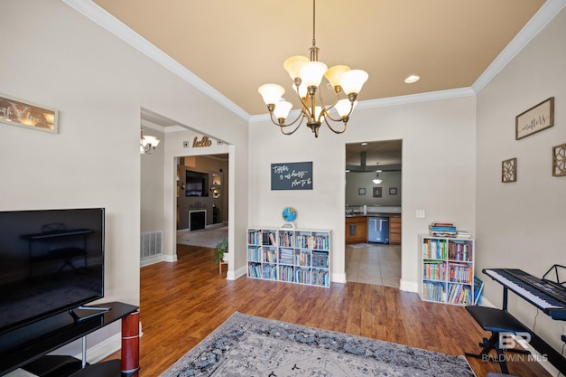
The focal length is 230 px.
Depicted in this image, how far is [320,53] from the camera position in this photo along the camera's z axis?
2.52m

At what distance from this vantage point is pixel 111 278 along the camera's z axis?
2.07 m

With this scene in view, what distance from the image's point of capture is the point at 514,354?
208 cm

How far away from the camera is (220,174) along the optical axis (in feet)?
36.9

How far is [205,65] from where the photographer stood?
9.07 feet

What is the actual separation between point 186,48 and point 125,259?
221cm

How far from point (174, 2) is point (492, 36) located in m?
2.90

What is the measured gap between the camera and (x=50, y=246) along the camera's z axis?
4.88 ft

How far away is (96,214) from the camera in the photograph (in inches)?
68.7

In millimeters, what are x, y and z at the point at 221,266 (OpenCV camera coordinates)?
(-1151, 1452, 4356)

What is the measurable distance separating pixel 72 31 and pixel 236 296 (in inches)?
129

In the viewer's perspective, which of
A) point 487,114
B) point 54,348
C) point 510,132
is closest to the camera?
point 54,348

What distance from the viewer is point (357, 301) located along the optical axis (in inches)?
125

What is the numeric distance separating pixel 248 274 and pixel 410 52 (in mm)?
3943

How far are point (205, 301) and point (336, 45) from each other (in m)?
3.46

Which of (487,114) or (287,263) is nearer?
(487,114)

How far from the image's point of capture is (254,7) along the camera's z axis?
6.28 feet

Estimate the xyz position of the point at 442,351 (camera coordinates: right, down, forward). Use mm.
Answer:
(1464, 1490, 2134)

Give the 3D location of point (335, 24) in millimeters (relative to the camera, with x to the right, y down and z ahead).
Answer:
(467, -1462, 2078)

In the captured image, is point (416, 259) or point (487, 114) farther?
point (416, 259)

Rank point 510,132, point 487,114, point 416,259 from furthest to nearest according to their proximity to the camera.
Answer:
point 416,259
point 487,114
point 510,132

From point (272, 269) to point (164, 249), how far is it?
263 centimetres

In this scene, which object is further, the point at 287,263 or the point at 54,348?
the point at 287,263
